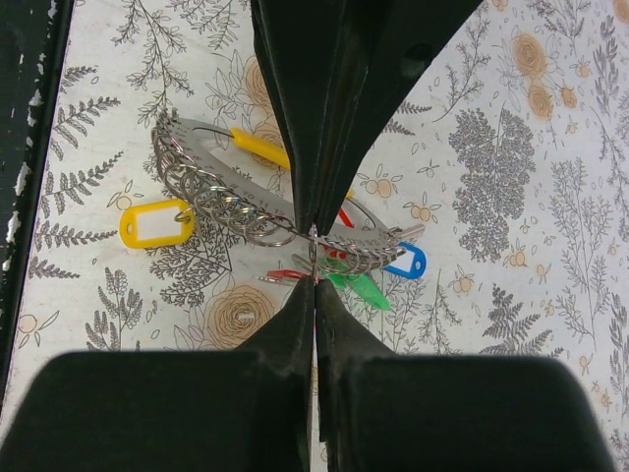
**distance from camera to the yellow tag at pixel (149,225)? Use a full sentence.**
From where the picture was taken, the yellow tag at pixel (149,225) is about 19.2 centimeters away.

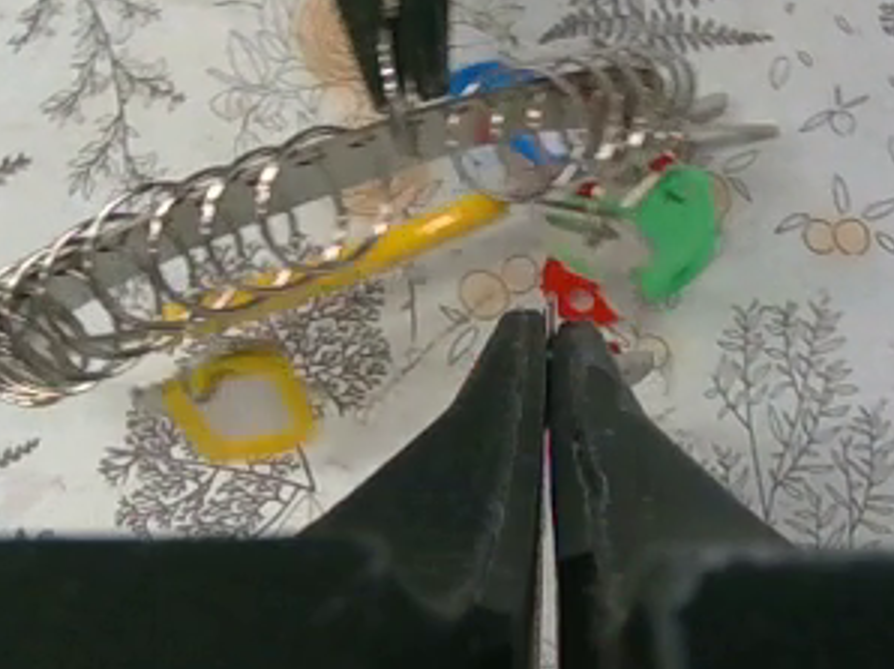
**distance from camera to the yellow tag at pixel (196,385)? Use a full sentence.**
From where the picture was taken, the yellow tag at pixel (196,385) is about 26.7 centimeters away.

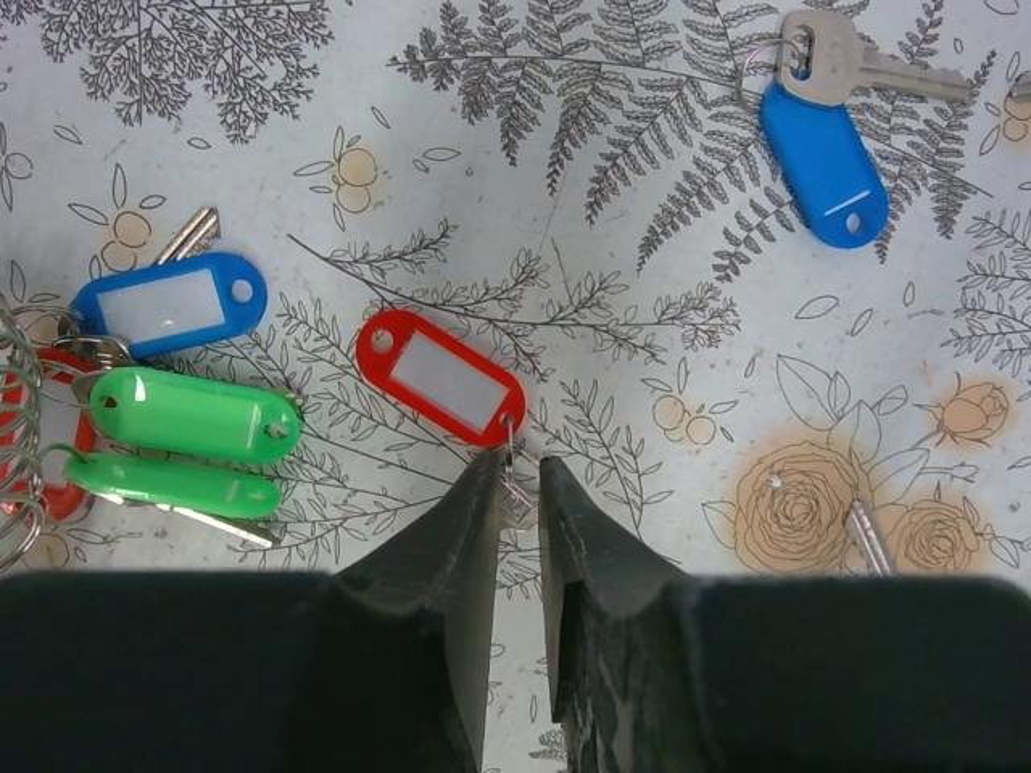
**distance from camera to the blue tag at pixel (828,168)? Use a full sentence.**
From where the picture was taken, the blue tag at pixel (828,168) is about 16.2 centimeters away.

